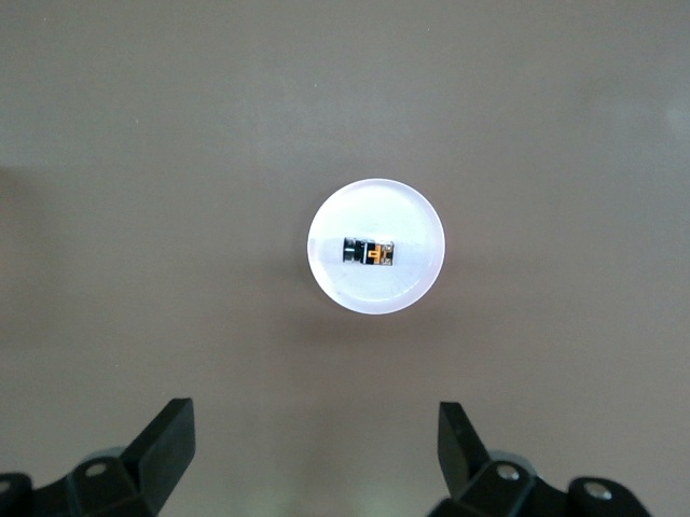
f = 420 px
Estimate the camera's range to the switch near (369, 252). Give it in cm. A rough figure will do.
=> 57cm
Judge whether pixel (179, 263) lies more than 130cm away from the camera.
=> nope
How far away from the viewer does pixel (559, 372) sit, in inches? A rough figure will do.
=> 24in
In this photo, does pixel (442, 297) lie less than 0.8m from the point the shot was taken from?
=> yep
